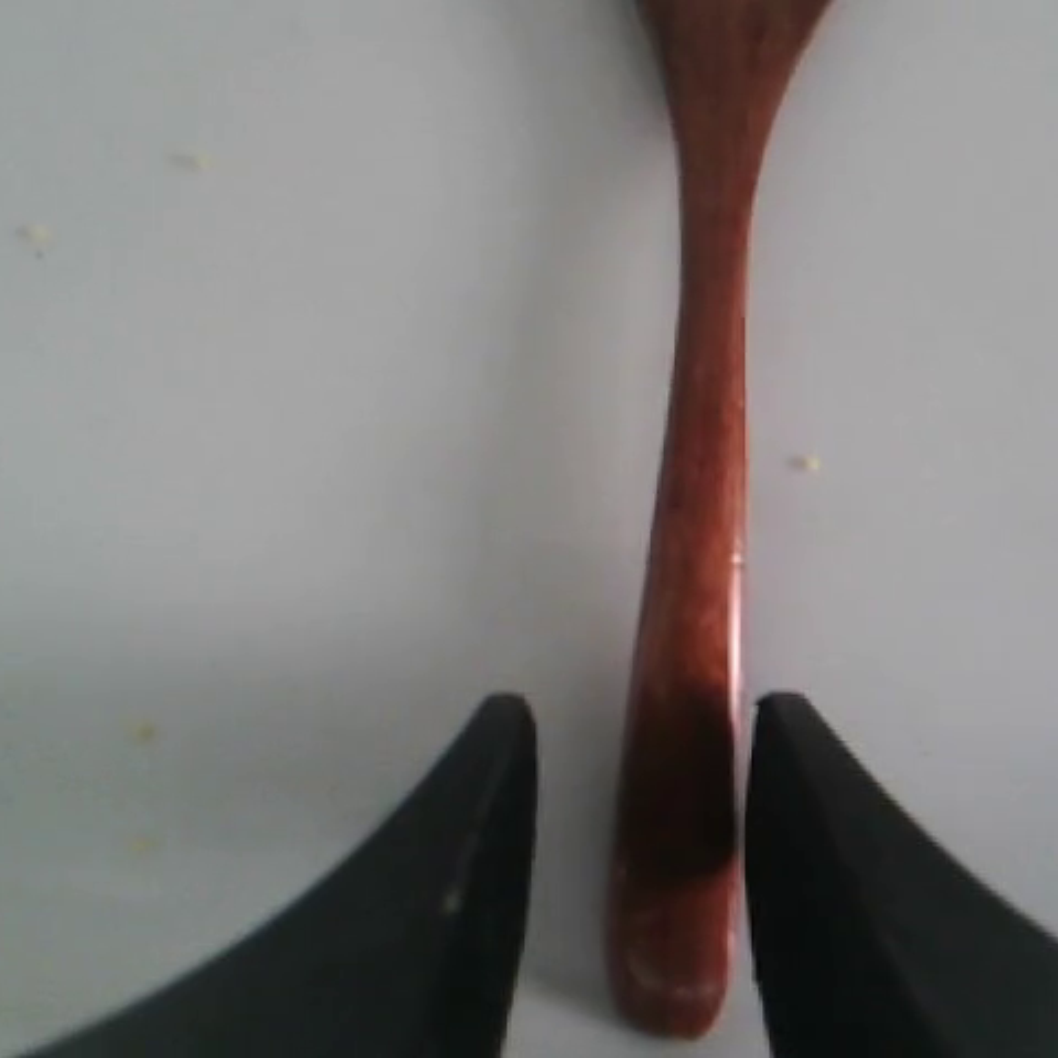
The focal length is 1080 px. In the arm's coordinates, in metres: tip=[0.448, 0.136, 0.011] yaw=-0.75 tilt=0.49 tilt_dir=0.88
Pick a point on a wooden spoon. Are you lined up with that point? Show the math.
Wooden spoon: pixel (728, 54)
Where the gripper would land: (647, 766)
Error right in the image ≈ 0.008 m
Error up in the image ≈ 0.091 m
Image right, in the arm's axes = (cos(yaw), sin(yaw)) = (cos(-0.75), sin(-0.75)) = (0.732, -0.682)
Image up, in the arm's axes = (-sin(yaw), cos(yaw)) = (0.682, 0.732)
Move = error right × image right + error up × image up = 0.008 × (0.732, -0.682) + 0.091 × (0.682, 0.732) = (0.068, 0.061) m
Target = tip + move = (0.448, 0.136) + (0.068, 0.061) = (0.516, 0.197) m
Length of the move = √(0.068² + 0.061²) = 0.091 m
Lined up (within 0.02 m)? 0.091 ≥ 0.02, so no
